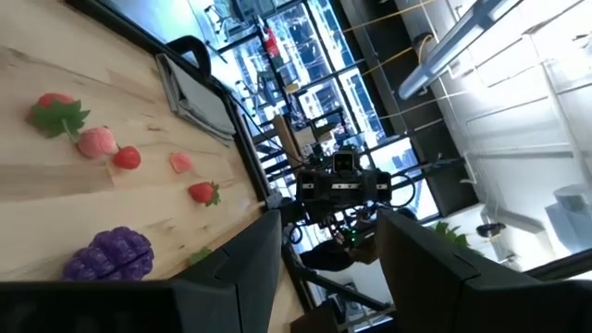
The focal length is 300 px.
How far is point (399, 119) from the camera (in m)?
4.460
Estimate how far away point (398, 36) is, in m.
4.419
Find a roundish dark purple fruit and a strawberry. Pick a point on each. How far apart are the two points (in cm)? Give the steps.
Roundish dark purple fruit: at (116, 258), depth ≈ 21.5 cm
Strawberry: at (202, 191), depth ≈ 43.8 cm
Difference across the image ≈ 3.4 cm
Depth difference = 43.8 - 21.5 = 22.3 cm
Total distance = √(difference across the image² + depth difference²) = √(3.4² + 22.3²) = 22.6 cm
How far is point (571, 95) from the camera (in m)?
2.481
